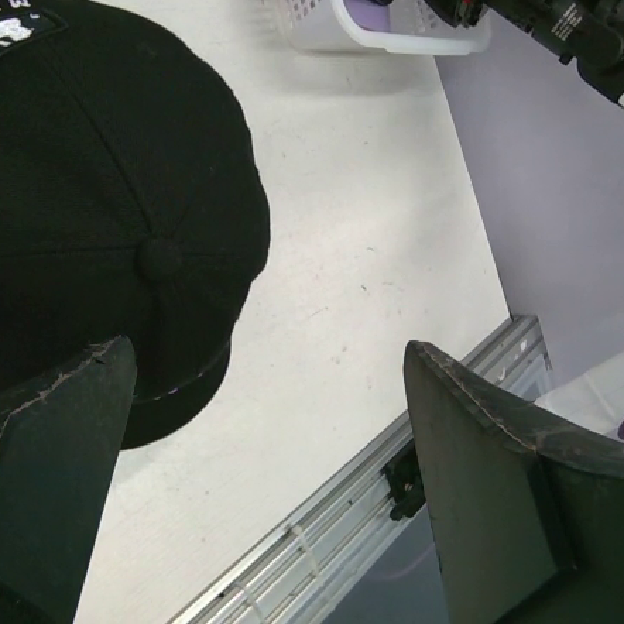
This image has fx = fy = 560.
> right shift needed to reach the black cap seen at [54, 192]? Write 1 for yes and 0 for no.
0
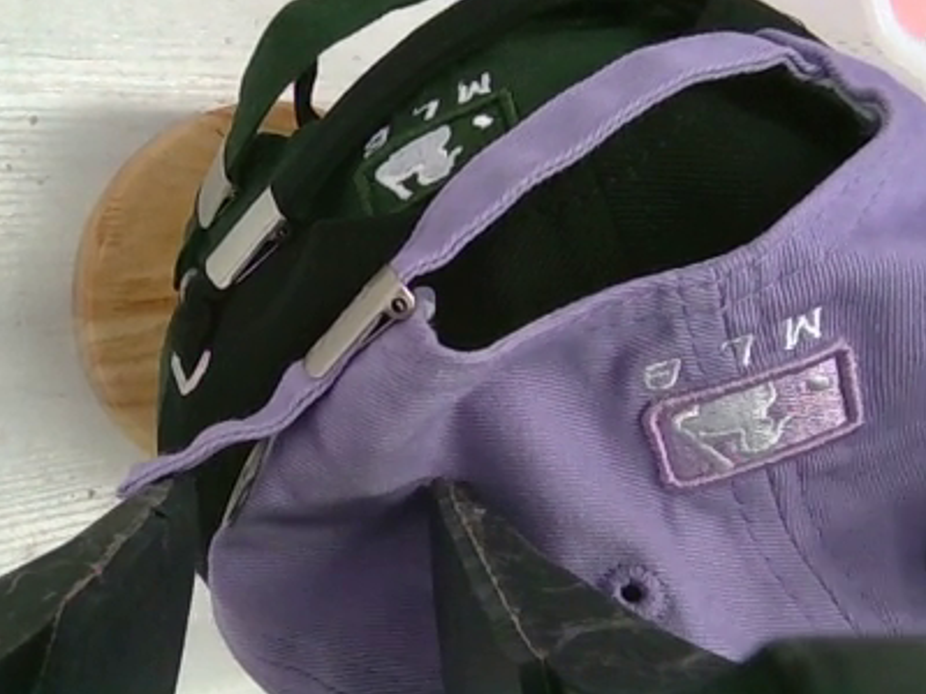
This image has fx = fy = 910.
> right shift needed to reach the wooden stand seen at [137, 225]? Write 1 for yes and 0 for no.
0
